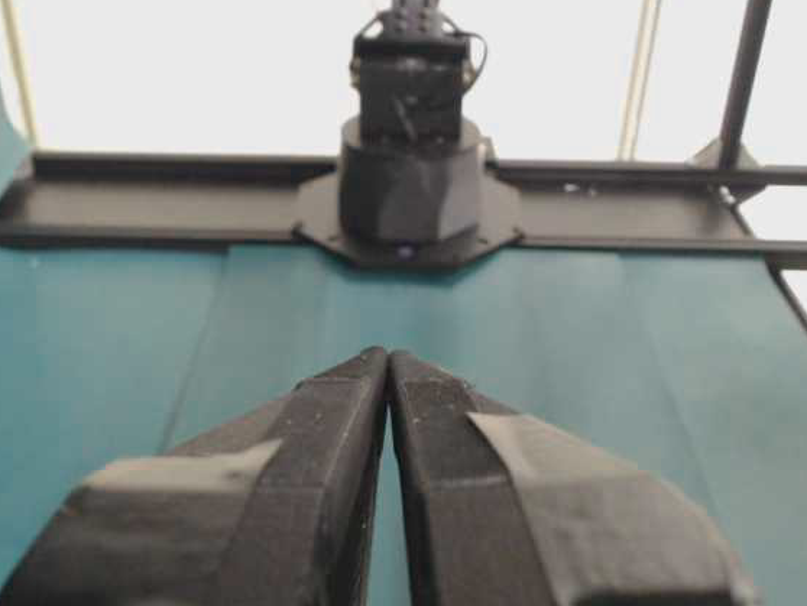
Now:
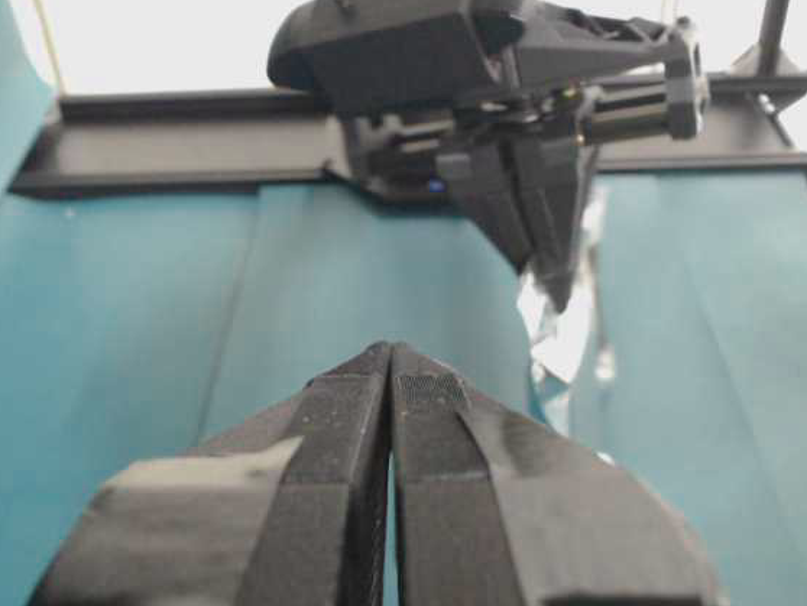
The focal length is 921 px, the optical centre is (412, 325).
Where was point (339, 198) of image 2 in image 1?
[307, 260]
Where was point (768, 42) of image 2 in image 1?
[729, 136]
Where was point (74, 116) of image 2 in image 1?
[46, 172]
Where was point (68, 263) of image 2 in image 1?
[30, 309]
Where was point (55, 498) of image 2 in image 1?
out of view
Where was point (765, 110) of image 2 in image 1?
[726, 201]
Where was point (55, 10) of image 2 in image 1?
[36, 80]
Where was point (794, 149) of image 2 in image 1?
[753, 237]
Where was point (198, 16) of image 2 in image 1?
[178, 94]
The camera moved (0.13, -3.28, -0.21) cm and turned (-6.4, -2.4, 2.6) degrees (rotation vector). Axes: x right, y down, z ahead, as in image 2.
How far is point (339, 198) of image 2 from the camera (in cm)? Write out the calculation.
Match in image 1: (307, 260)
Lens distortion: small
Without the rotation = (307, 260) rotated by (6.4, 2.4, -2.6) degrees = (340, 160)
Disparity in y = 160 - 198 = -38 px
Pixels from centre = 160 - 325 = -165 px
Depth = (focal length * move down - pixels from centre * move ahead) / disparity = (921 * (-3.28) - (-165) * (-0.21)) / (-38) = (-3020.88 - 34.65) / (-38) = -3055.53 / (-38) = 80.4 cm
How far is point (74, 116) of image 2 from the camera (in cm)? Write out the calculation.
Match in image 1: (46, 172)
Lens distortion: small
Without the rotation = (46, 172) rotated by (6.4, 2.4, -2.6) degrees = (73, 83)
Disparity in y = 83 - 116 = -33 px
Pixels from centre = 83 - 325 = -242 px
Depth = (focal length * move down - pixels from centre * move ahead) / disparity = (921 * (-3.28) - (-242) * (-0.21)) / (-33) = (-3020.88 - 50.82) / (-33) = -3071.7 / (-33) = 93.1 cm
